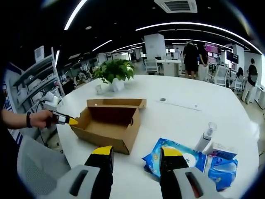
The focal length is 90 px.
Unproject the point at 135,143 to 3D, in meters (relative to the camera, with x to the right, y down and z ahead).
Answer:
(-0.005, 0.136, 0.306)

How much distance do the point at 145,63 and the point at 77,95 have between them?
287.0 cm

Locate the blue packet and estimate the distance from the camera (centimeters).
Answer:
(198, 159), 16.8 centimeters

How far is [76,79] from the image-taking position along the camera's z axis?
14.190ft

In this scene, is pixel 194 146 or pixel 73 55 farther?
pixel 73 55

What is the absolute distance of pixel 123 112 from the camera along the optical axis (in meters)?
0.37

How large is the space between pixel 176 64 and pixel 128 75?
2.75 meters

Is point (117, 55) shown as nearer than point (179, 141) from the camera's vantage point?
No

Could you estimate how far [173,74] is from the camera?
2797 millimetres

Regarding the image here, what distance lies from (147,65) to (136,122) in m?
3.28

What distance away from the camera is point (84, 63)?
457.1cm

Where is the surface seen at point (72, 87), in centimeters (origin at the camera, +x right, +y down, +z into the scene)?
(-201.0, -58.6, 213.3)

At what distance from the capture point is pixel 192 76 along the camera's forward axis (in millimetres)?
2202

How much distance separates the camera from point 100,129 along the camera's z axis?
38.5 cm

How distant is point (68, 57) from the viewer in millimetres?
3399

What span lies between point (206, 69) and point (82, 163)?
118.12 inches

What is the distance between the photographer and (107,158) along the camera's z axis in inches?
2.94

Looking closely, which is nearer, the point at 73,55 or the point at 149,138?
the point at 149,138
